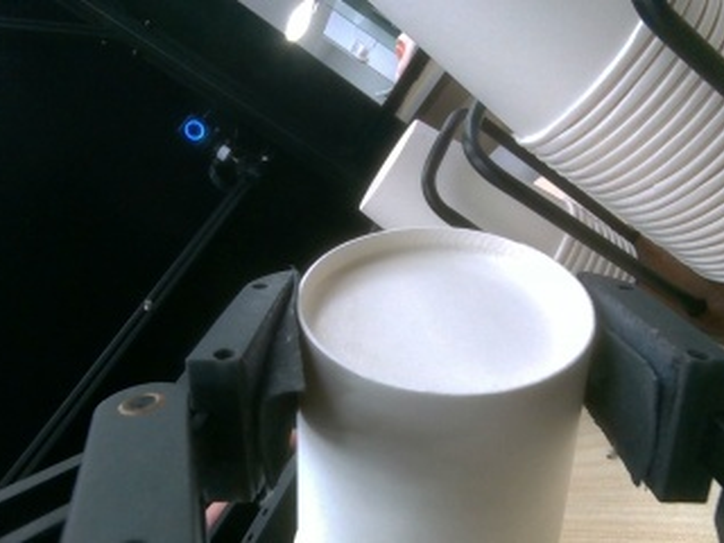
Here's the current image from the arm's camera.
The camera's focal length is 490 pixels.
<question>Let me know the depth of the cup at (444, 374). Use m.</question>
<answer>0.079m.</answer>
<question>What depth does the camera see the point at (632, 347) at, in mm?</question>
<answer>82mm.</answer>
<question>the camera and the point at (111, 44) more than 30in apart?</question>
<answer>Yes.</answer>
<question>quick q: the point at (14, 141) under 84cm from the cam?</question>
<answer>No.</answer>
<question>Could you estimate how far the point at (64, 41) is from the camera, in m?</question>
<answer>1.367m.</answer>
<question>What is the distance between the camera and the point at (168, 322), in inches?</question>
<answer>54.1in.</answer>
